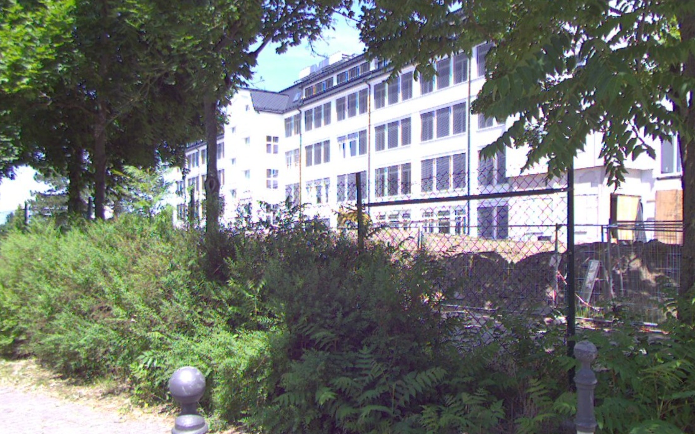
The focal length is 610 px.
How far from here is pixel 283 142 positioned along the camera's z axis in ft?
241

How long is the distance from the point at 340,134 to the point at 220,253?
5773cm

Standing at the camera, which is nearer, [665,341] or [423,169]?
[665,341]

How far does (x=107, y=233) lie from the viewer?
6.88 metres

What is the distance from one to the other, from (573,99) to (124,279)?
15.4ft

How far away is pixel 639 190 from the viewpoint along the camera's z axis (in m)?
37.0

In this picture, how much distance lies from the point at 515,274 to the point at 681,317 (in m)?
12.3

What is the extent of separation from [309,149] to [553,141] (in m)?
65.6

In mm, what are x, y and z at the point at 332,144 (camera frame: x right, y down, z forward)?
(-1615, -7264, 64639)

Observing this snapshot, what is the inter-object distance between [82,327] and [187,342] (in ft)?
4.15

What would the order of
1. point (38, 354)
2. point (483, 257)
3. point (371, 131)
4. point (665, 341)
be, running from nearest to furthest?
point (665, 341), point (38, 354), point (483, 257), point (371, 131)

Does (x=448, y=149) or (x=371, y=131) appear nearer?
(x=448, y=149)

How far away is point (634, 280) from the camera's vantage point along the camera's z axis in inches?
637

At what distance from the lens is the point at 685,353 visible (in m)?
3.76

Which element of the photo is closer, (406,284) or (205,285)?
(406,284)

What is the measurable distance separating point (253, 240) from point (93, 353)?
2.12 metres

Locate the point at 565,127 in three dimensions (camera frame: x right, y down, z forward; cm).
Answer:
(126, -50, 367)

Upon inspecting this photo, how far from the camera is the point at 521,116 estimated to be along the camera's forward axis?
3965mm

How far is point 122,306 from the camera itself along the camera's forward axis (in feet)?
18.9

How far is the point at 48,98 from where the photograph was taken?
425 inches

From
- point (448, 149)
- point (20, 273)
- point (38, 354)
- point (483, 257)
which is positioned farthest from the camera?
point (448, 149)

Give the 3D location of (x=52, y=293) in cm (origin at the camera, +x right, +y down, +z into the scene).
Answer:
(-323, 80, 653)

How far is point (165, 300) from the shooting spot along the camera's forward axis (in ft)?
19.0
